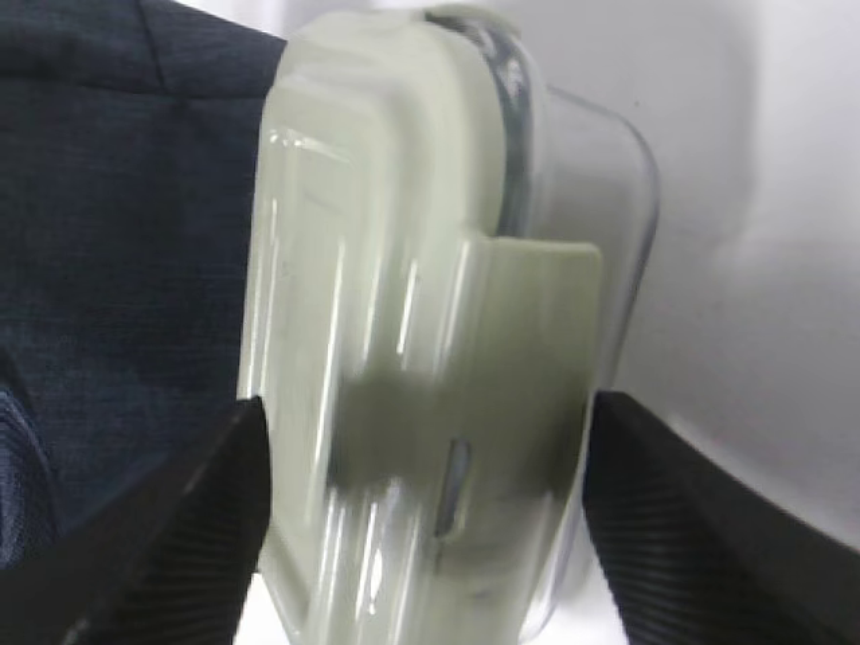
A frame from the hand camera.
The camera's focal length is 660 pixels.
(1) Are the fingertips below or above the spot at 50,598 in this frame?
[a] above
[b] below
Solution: [a] above
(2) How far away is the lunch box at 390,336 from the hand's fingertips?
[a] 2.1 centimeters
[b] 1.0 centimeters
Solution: [a] 2.1 centimeters
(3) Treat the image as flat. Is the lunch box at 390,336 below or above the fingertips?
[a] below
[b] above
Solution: [b] above
